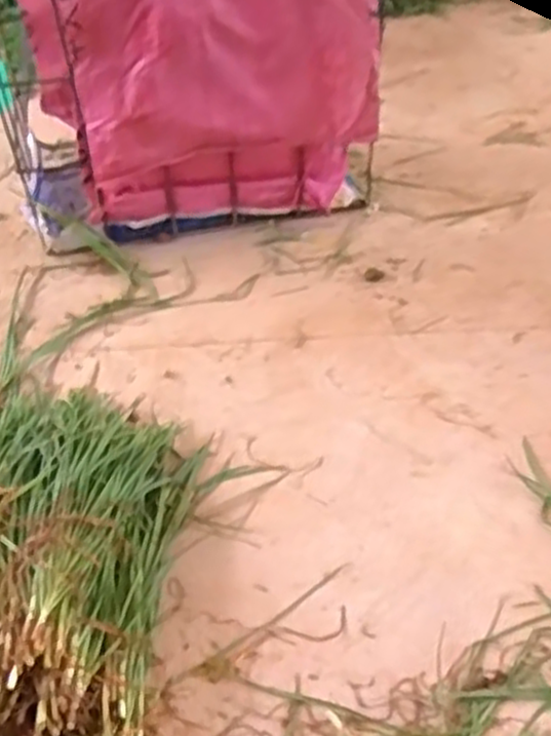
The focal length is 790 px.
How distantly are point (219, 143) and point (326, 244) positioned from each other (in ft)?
1.014

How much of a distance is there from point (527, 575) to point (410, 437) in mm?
285

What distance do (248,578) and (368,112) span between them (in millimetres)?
1037

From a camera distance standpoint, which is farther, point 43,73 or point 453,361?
point 43,73

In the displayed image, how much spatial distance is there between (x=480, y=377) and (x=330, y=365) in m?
0.248

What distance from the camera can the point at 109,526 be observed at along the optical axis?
983 mm

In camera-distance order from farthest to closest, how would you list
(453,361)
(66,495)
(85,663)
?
(453,361) > (66,495) > (85,663)

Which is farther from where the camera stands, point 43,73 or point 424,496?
point 43,73

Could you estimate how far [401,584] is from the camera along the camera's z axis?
3.295 ft

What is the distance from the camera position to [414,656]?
922 mm

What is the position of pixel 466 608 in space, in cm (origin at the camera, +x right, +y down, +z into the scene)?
(23.4, 29.5, 97.4)

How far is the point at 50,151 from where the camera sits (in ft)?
7.054

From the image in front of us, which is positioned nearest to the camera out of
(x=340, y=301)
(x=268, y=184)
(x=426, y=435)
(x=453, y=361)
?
(x=426, y=435)

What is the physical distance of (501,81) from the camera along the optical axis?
259.9 cm

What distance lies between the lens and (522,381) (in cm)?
134.2

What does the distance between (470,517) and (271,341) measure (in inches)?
20.63

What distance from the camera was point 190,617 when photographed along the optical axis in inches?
38.04

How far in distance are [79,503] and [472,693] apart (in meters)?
0.518

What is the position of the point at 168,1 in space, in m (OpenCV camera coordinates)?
(-0.195, -0.661, 1.470)

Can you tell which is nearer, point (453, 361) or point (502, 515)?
point (502, 515)

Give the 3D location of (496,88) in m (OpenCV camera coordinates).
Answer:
(0.669, -0.848, 2.533)

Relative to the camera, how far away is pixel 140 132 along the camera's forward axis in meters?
1.593

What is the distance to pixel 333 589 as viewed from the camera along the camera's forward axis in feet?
3.293
